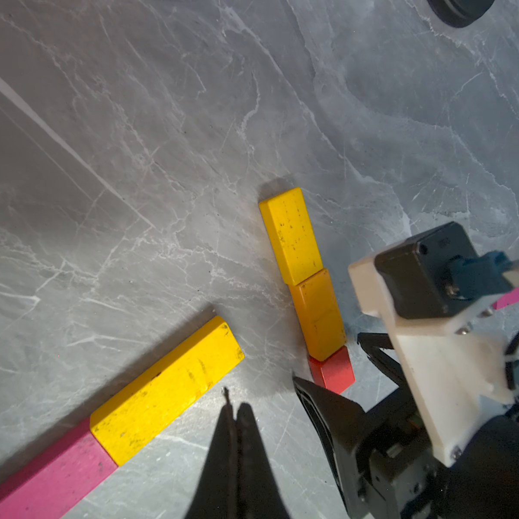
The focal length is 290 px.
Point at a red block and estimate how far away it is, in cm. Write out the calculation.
Position in the image: (332, 373)
Opposite edges: (312, 377), (351, 367)
Apparent size = √((351 − 312)² + (377 − 367)²) = 40 px
Real size ≈ 3.4 cm
Depth = focal length × real size / apparent size = 290 × 3.4 / 40 = 24.6 cm
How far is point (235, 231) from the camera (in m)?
0.199
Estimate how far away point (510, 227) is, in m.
0.352
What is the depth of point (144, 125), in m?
0.170
